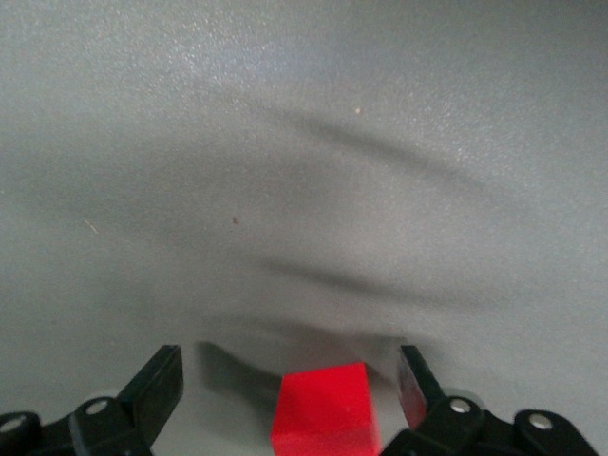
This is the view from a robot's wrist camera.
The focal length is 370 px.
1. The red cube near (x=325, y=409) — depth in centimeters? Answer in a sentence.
From the lens, the red cube near (x=325, y=409) is about 13.2 cm away.
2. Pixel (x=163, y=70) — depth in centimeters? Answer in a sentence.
From the lens, pixel (x=163, y=70) is about 13.6 cm away.
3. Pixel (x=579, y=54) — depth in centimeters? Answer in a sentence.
From the lens, pixel (x=579, y=54) is about 12.7 cm away.
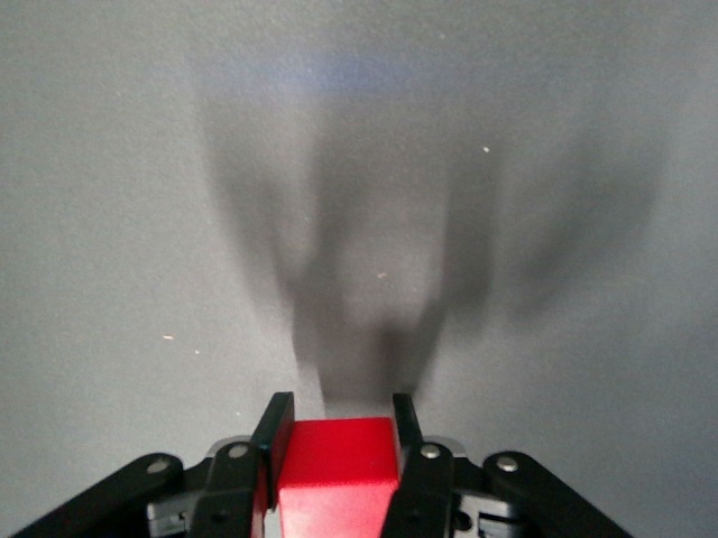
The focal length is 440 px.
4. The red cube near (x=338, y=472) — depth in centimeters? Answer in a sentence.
From the lens, the red cube near (x=338, y=472) is about 12.7 cm away.
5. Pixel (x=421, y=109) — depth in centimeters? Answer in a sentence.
From the lens, pixel (x=421, y=109) is about 13.0 cm away.
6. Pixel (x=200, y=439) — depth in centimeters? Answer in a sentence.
From the lens, pixel (x=200, y=439) is about 19.1 cm away.
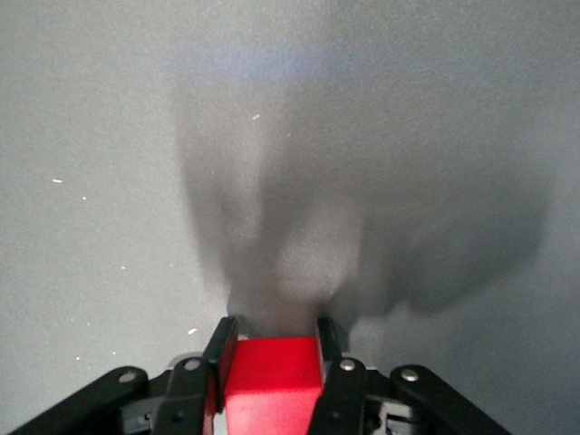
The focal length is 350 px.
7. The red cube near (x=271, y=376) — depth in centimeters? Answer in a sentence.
From the lens, the red cube near (x=271, y=376) is about 13.1 cm away.
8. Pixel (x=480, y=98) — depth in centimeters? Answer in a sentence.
From the lens, pixel (x=480, y=98) is about 11.7 cm away.
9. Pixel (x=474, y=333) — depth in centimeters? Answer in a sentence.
From the lens, pixel (x=474, y=333) is about 14.8 cm away.
